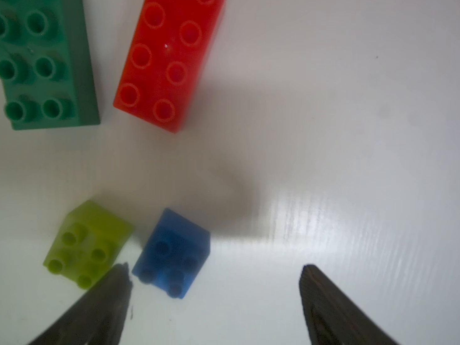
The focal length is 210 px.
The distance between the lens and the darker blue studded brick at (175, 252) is 10.7 centimeters.
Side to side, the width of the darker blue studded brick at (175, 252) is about 3.0 centimeters.
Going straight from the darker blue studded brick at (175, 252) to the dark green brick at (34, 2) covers 12.4 centimeters.
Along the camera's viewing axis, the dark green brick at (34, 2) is 9.1 centimeters out.
